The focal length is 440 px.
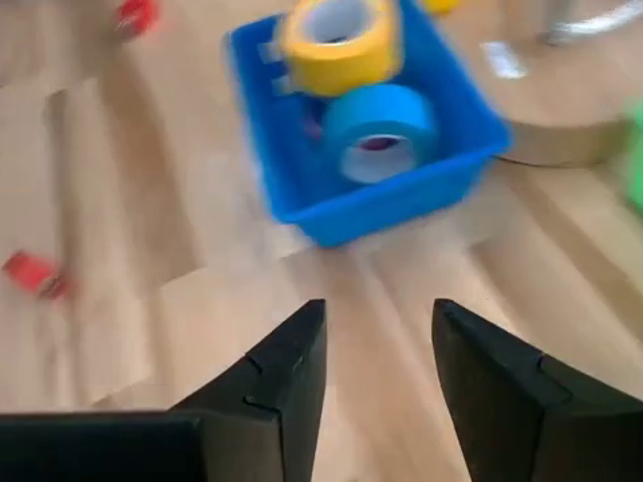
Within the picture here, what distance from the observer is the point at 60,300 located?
10.48 inches

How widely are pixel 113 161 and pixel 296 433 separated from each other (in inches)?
11.88

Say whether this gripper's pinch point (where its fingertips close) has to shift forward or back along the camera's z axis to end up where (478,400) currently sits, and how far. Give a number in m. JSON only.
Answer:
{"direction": "back", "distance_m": 0.032}

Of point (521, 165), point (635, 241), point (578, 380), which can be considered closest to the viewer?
point (578, 380)

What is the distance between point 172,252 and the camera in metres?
0.266

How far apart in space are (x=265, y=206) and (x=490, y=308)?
0.467 ft

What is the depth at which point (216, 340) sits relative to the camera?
232 mm

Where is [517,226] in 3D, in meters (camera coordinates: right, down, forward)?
(0.106, -0.008, 0.228)

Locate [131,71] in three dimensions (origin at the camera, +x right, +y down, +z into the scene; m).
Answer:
(-0.158, -0.142, 0.368)

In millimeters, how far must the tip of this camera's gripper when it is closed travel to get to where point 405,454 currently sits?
109

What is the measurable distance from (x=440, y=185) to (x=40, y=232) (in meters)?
0.262

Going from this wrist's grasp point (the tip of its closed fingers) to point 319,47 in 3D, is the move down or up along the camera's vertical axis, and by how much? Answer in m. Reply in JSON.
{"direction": "up", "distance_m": 0.111}

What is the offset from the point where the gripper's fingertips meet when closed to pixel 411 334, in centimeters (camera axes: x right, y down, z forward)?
(2.9, 2.7, 10.3)

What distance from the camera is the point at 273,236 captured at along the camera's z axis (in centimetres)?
25.7

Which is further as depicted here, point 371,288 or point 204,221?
point 204,221

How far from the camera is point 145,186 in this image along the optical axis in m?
0.299

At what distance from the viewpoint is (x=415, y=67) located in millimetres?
253

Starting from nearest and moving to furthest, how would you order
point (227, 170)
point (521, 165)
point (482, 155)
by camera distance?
point (482, 155) < point (521, 165) < point (227, 170)

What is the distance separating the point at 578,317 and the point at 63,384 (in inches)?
10.47

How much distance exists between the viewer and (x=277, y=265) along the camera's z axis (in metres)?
0.246

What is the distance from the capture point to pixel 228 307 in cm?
24.0

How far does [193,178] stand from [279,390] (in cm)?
25.1

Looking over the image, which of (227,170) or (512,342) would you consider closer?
(512,342)

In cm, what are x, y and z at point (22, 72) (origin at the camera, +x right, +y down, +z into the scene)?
(-27.1, -15.2, 40.2)

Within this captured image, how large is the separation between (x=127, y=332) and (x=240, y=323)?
6.6cm

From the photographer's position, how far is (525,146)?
23.4 centimetres

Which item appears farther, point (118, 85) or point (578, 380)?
point (118, 85)
